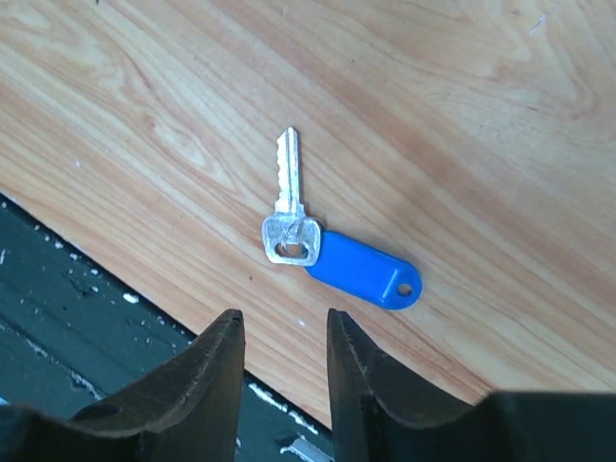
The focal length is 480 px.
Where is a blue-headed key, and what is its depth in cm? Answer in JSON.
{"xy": [363, 271], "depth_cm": 18.2}
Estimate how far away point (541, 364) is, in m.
0.18
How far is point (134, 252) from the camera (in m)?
0.21
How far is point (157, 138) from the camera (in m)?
0.19
